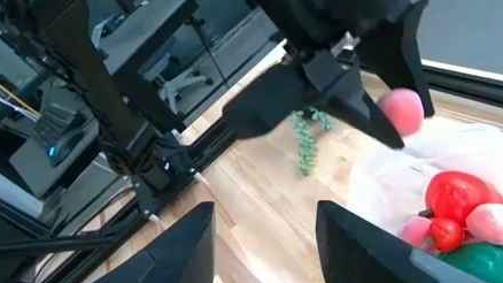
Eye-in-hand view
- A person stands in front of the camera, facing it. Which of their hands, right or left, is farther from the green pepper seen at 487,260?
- Right
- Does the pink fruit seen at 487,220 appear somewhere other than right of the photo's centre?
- No
